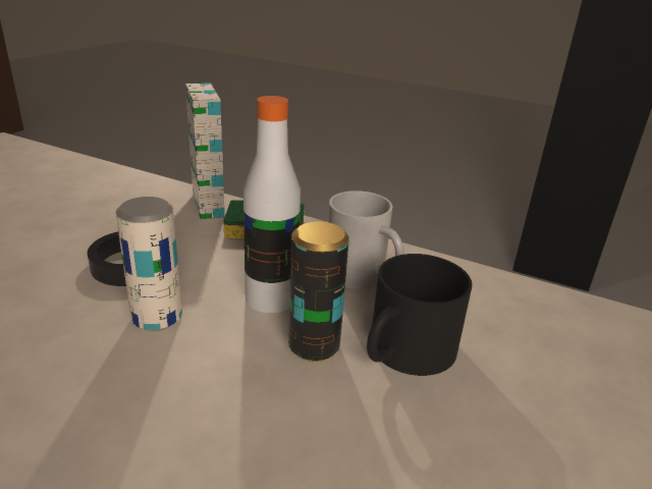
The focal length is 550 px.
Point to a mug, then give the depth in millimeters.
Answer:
[364, 234], 634 millimeters

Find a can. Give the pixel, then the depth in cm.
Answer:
(150, 262), 53.5 cm

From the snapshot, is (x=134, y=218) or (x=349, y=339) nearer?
(x=134, y=218)

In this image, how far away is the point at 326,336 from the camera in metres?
0.534

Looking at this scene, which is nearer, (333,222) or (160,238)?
(160,238)

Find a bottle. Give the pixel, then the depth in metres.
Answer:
(270,211), 0.557 metres

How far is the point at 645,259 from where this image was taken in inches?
93.63

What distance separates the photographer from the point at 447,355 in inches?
21.26

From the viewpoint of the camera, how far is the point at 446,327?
1.700ft

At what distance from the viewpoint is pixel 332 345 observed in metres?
0.545

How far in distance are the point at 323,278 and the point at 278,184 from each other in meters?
0.113

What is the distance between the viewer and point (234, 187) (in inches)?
110.18

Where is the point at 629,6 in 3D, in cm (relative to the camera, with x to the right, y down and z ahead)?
(92.8, -72.8, 169.1)

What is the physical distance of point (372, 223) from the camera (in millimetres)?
629

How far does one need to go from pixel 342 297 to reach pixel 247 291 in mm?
141

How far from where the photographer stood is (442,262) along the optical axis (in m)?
0.572

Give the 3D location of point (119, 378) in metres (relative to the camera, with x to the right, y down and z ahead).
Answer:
(-0.193, 0.125, 0.517)

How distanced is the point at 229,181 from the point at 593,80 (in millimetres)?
1743

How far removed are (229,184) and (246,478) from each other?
8.154ft

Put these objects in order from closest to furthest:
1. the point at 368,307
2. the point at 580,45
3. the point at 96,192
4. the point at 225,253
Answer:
the point at 368,307, the point at 225,253, the point at 96,192, the point at 580,45
